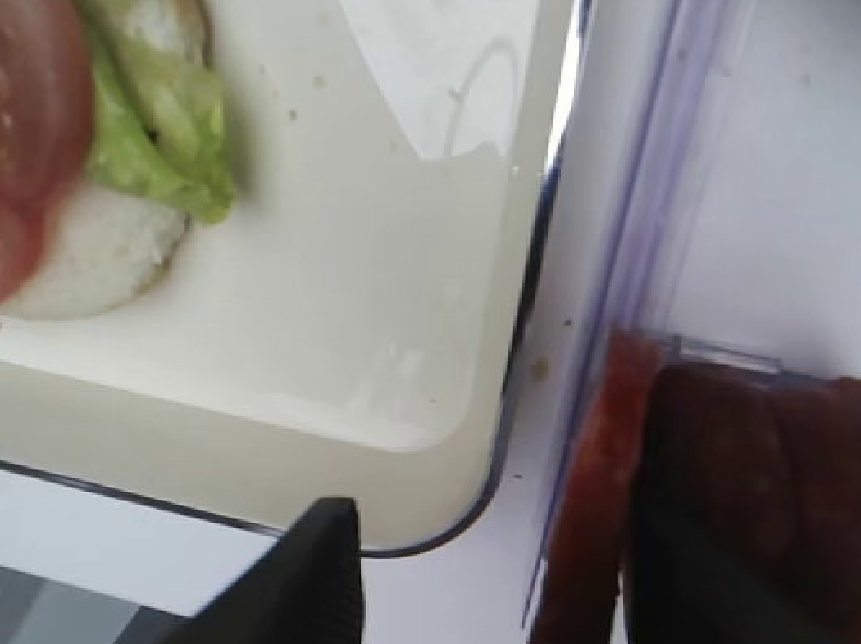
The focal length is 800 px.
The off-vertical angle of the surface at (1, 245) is 80 deg.
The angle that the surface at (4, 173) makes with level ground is 11 deg.
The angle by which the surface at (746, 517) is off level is 30 deg.
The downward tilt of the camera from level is 62 deg.
